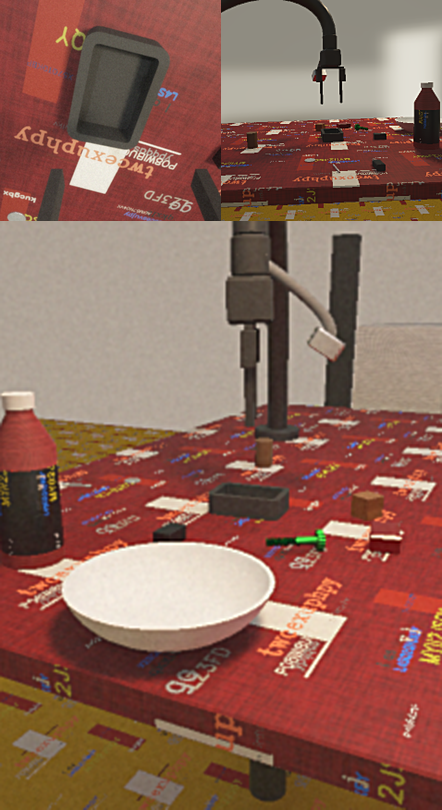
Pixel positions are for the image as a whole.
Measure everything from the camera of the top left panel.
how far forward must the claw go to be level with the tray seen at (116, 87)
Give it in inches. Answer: roughly 4.3 in
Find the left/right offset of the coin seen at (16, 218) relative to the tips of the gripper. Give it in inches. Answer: left 5.0 in
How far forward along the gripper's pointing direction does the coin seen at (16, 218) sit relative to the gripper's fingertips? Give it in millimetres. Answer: roughly 106 mm
